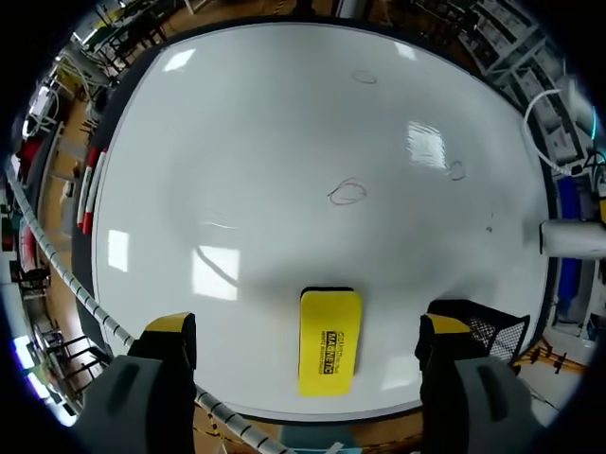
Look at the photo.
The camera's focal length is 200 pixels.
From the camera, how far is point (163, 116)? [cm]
17.9cm
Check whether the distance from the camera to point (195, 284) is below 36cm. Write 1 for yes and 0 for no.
1
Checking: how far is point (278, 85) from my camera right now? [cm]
18.5cm
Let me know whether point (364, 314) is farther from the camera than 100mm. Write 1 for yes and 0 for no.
1
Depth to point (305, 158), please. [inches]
7.1in
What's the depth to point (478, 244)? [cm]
18.0cm
